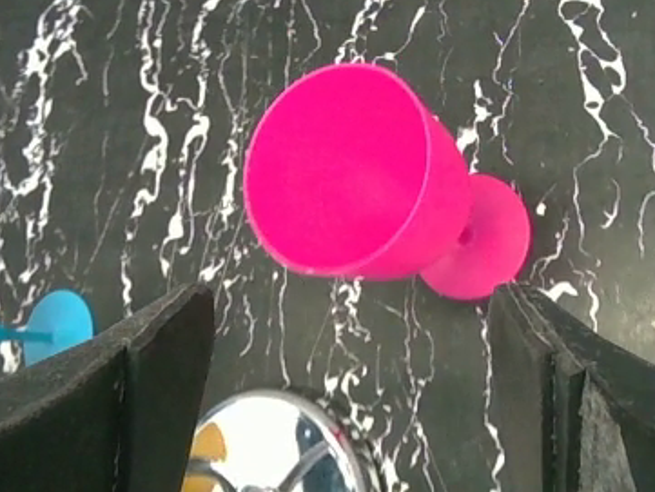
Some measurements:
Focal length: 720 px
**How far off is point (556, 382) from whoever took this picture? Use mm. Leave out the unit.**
95

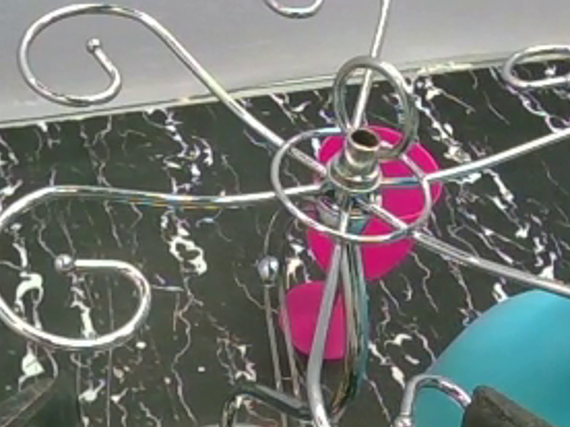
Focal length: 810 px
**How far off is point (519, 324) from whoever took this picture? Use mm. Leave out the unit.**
288

